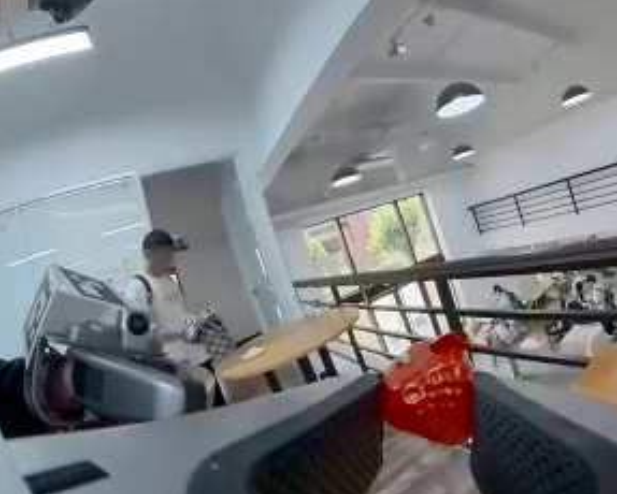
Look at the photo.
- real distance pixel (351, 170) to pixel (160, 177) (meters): 2.48
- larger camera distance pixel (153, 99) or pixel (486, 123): pixel (486, 123)
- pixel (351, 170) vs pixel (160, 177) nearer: pixel (160, 177)
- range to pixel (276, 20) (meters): 1.73
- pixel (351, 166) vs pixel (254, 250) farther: pixel (351, 166)
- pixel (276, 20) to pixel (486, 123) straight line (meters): 4.46
